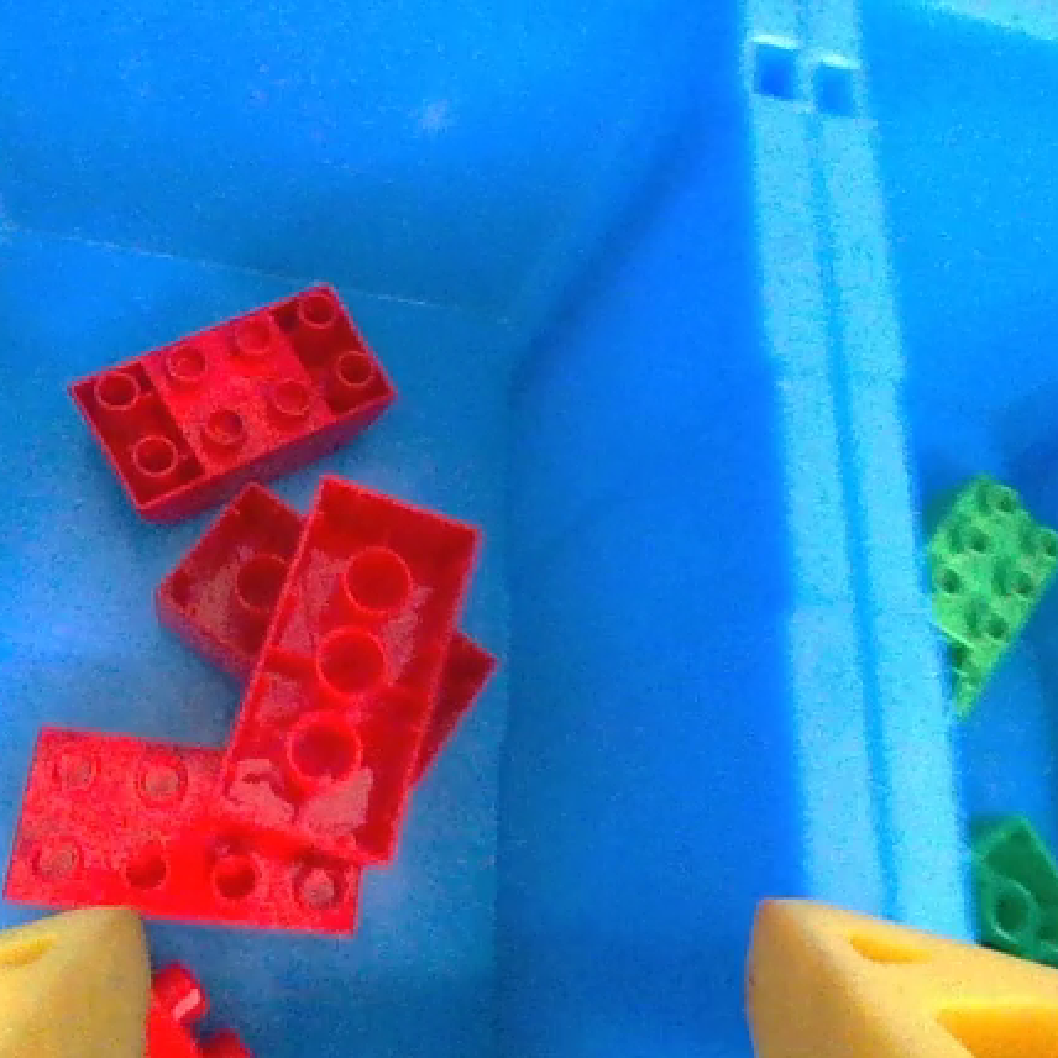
Along the image's vertical axis, the red rectangular plastic brick near <344, 685> is displaced from the red block near <273, 389> in this direction: down.
Looking at the image, the red lego near <216, 599> is positioned relative to the red block near <273, 389> in this vertical direction: down.
